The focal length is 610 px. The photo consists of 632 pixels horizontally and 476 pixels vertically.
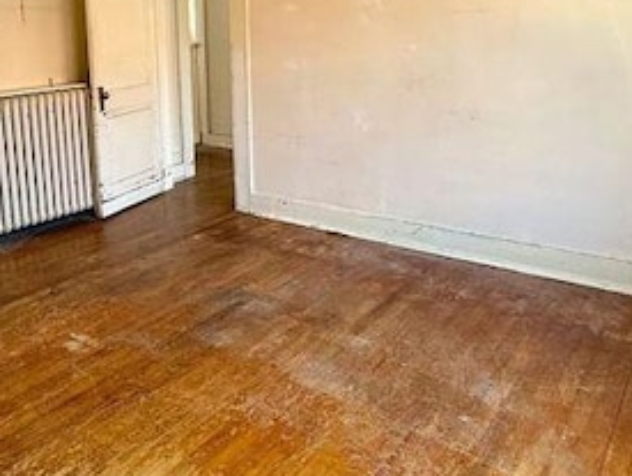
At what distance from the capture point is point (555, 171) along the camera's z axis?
334cm

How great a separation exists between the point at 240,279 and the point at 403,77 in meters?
1.47

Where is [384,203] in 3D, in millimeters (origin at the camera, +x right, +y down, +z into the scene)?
(378, -240, 3858)

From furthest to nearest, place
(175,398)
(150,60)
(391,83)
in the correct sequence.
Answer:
1. (150,60)
2. (391,83)
3. (175,398)

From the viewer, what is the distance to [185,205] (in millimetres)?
4525

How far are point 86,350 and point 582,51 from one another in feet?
8.66

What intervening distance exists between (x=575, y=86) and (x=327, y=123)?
4.45 ft

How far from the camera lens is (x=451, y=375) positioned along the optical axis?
2.59 meters

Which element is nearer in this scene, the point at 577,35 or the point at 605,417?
the point at 605,417

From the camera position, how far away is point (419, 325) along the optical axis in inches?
116

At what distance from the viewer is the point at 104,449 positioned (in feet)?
6.60

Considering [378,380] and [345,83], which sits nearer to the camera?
[378,380]

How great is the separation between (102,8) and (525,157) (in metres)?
2.74

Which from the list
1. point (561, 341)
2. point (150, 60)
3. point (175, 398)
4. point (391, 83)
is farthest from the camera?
point (150, 60)

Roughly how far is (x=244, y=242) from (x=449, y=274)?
116 cm

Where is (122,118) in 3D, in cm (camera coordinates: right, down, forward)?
(-141, -87, 418)

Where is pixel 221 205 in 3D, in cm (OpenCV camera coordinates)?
(-72, -25, 452)

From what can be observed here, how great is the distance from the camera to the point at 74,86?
3867 mm

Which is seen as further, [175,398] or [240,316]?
[240,316]

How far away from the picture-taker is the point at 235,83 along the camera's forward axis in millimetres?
4103

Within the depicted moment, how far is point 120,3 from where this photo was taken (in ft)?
12.9

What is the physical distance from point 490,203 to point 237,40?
186 centimetres

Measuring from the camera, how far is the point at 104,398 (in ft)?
7.39
